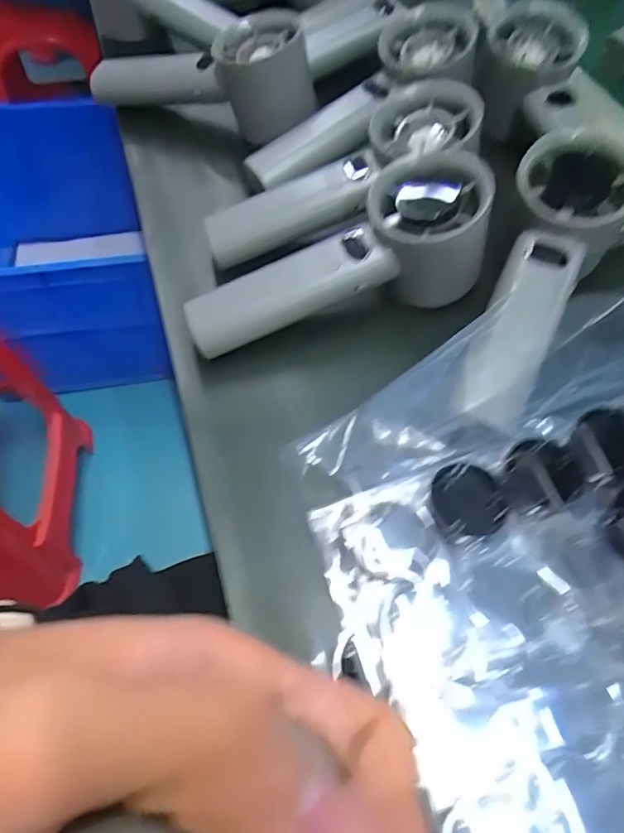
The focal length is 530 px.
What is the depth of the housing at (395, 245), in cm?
27.4
